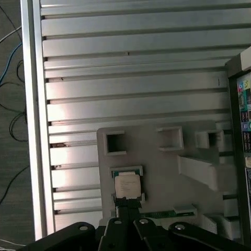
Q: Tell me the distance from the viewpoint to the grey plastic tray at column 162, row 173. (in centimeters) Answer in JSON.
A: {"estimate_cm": 37.0}
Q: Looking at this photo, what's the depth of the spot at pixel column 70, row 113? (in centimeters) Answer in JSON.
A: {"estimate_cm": 36.9}
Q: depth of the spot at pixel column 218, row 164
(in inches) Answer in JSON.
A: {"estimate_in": 9.7}
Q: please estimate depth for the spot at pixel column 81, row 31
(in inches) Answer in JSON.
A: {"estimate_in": 14.9}
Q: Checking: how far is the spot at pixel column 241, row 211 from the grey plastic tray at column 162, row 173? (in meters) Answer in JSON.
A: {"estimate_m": 0.155}
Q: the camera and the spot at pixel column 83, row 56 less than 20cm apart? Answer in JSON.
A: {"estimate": false}
